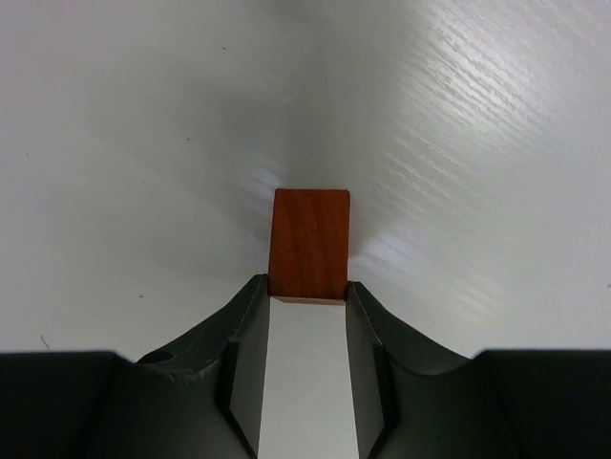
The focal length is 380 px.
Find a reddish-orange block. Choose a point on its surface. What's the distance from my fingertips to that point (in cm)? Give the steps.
Where the fingertips would meet: at (305, 289), depth: about 14.9 cm
Reddish-orange block: at (310, 224), depth: about 14.2 cm
Ahead = object depth - fingertip depth = 14.2 - 14.9 = -0.7 cm
Right of the fingertips: about 0.2 cm
Down from the fingertips: about -2.5 cm
Straight-line distance = sqrt(ahead^2 + right^2 + down^2) = sqrt((-0.7)^2 + 0.2^2 + (-2.5)^2) = 2.6 cm
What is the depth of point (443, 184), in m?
0.138
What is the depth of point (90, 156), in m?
0.147
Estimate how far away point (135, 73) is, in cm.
12.8
